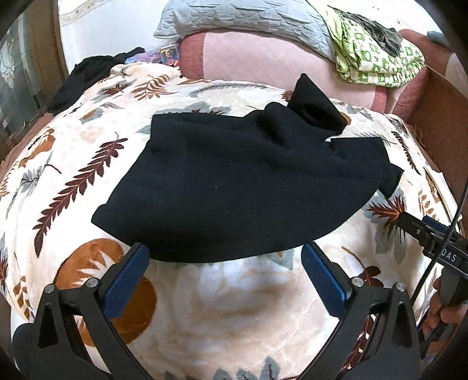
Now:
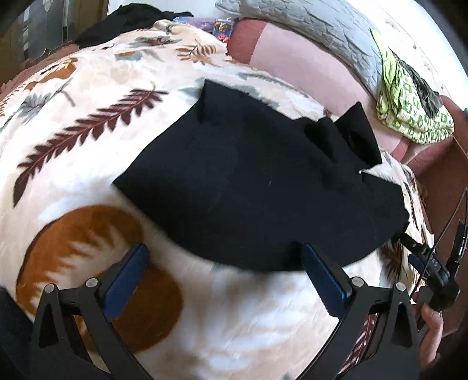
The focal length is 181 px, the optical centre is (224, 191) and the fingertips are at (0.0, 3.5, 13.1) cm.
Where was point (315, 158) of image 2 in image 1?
[263, 146]
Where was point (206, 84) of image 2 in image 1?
[153, 121]
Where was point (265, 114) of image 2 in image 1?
[206, 128]
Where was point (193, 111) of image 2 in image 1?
[148, 147]
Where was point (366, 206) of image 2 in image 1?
[333, 175]
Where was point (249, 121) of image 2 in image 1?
[192, 139]
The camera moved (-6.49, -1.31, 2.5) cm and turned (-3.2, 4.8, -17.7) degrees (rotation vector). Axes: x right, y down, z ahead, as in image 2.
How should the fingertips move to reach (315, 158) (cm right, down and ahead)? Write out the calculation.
In image 1: (263, 146)
Lens distortion: too large to triangulate
Depth ≈ 18.1 cm
Right of the camera ≈ 10.1 cm
Down from the camera ≈ -3.7 cm
From the fingertips = (right, down, depth) − fingertips = (10.1, -3.7, 18.1) − (0.0, 3.5, 13.1) = (10.1, -7.2, 5.0) cm
Is that point where the fingertips would close? no
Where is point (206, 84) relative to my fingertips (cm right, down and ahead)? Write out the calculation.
In image 1: (153, 121)
Lens distortion: too large to triangulate
Depth ≈ 19.2 cm
Right of the camera ≈ -2.3 cm
Down from the camera ≈ -12.9 cm
From the fingertips = (right, down, depth) − fingertips = (-2.3, -12.9, 19.2) − (0.0, 3.5, 13.1) = (-2.3, -16.4, 6.1) cm
Is that point where the fingertips would close? no
